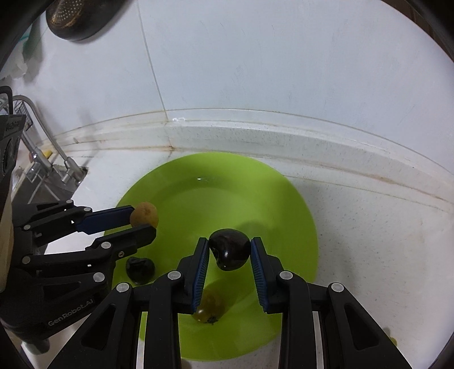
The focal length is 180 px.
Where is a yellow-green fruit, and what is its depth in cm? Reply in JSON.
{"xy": [210, 308], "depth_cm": 10.7}
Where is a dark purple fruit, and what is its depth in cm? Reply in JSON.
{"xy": [230, 253], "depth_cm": 10.9}
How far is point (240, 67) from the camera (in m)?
0.15
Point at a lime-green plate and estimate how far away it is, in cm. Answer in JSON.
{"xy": [284, 199], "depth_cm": 17.0}
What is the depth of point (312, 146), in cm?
19.8
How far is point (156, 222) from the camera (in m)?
0.14
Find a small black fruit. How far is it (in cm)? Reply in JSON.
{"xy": [140, 270], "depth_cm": 12.8}
